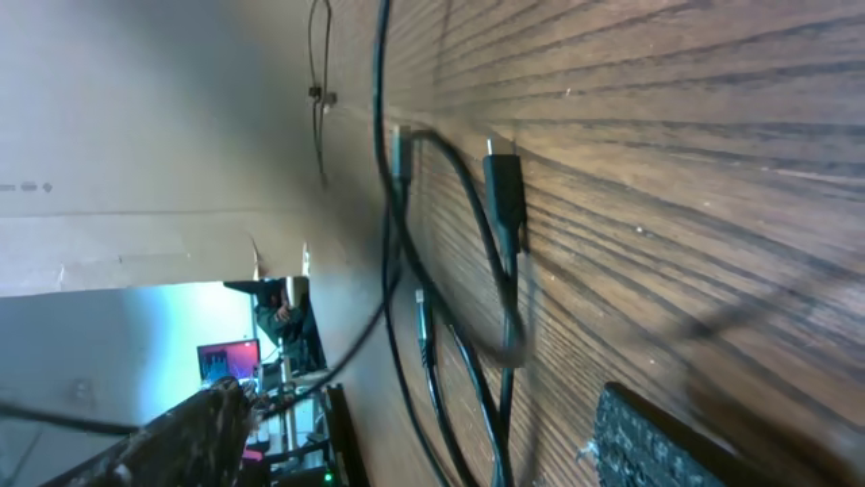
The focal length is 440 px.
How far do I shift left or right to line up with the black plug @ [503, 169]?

1 in right

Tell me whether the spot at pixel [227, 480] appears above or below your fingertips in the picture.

below

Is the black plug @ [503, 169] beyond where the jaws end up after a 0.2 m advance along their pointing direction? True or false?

false

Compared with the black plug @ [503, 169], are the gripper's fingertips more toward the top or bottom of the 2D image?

bottom

